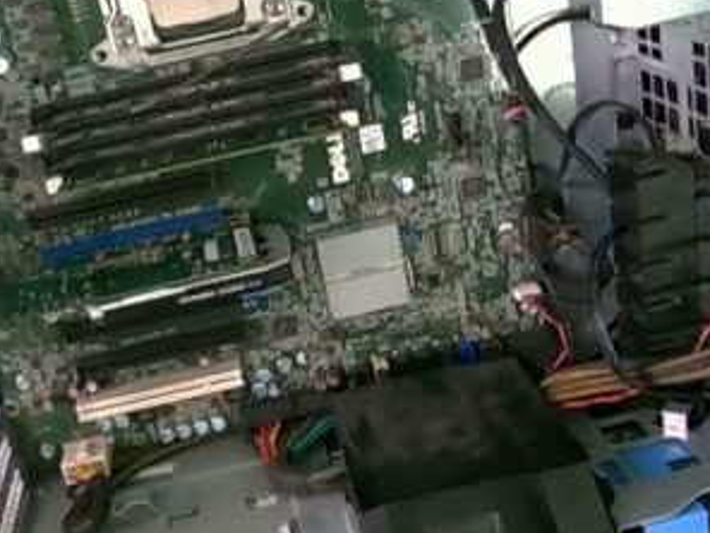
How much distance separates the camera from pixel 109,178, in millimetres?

It's roughly 444mm from the lens.

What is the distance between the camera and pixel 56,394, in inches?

18.9in from the camera.

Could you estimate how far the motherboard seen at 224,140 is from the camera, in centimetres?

Roughly 44.8cm from the viewpoint.

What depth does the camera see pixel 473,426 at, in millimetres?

I'd estimate 439mm.

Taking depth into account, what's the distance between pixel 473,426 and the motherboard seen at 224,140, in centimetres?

Around 17.5cm, point to point.

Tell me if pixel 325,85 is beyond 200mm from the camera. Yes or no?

yes

